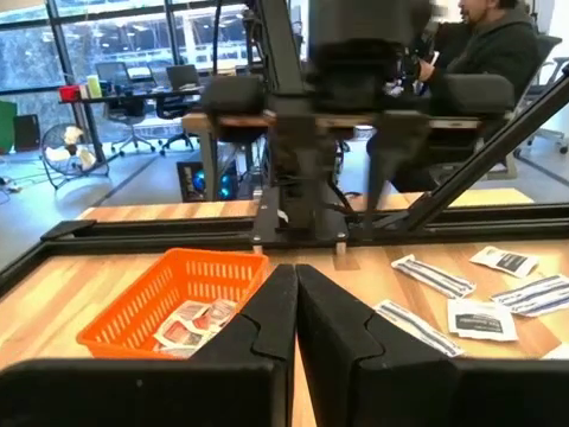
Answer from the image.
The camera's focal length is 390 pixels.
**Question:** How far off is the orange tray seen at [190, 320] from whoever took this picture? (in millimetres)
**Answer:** Depth: 376 millimetres.

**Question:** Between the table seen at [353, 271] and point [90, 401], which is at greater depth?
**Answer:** The more distant is the table seen at [353, 271].

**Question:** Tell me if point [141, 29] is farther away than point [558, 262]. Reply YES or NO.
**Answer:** YES

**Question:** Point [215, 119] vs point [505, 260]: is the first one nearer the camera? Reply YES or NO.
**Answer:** YES

